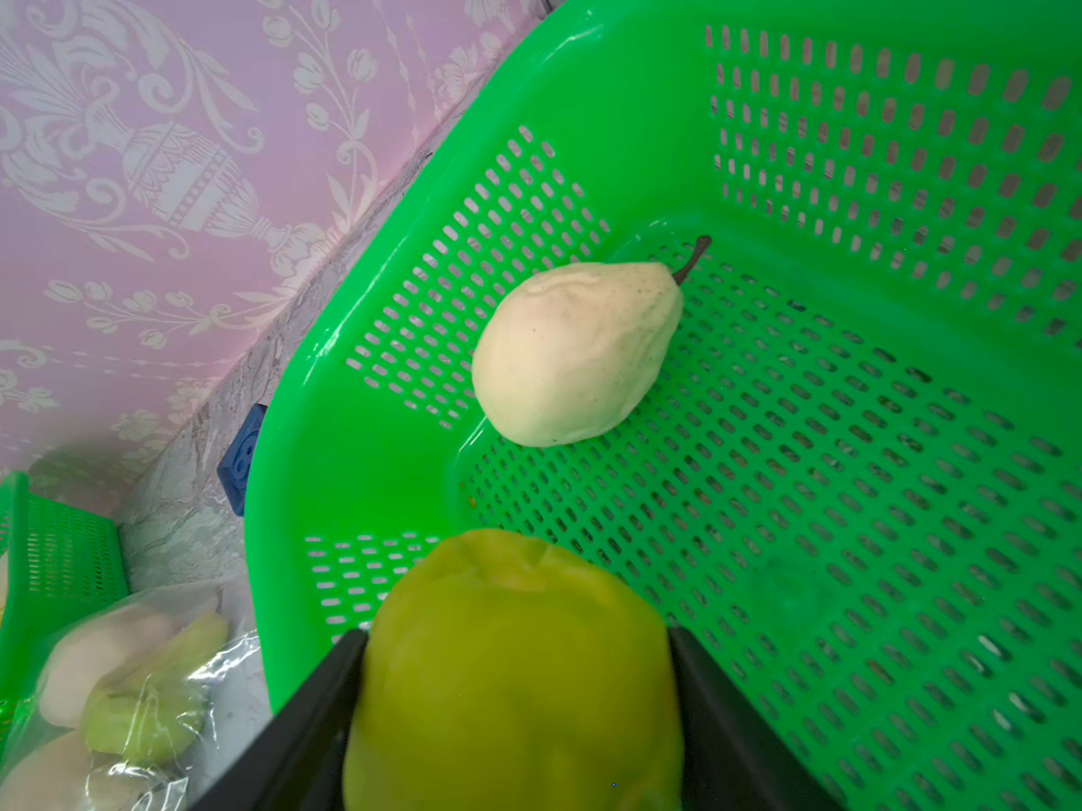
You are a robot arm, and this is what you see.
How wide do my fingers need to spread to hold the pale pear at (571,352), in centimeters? 8.3 centimeters
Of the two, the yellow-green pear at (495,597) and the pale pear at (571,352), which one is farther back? the pale pear
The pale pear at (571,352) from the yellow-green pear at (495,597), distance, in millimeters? 99 millimeters
